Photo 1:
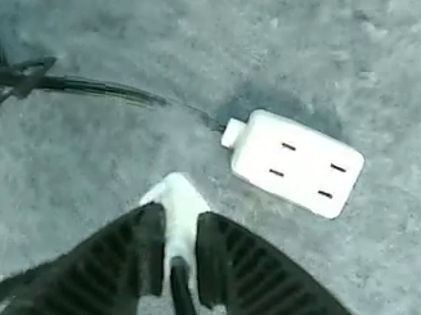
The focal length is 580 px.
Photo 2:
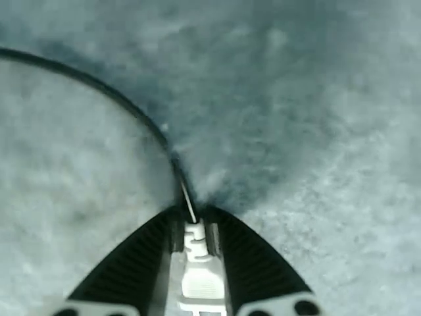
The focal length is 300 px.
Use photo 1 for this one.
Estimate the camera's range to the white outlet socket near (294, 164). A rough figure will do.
9 inches

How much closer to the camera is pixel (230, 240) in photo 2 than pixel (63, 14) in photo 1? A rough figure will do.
5 inches

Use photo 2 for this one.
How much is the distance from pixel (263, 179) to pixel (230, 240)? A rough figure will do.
1 inch

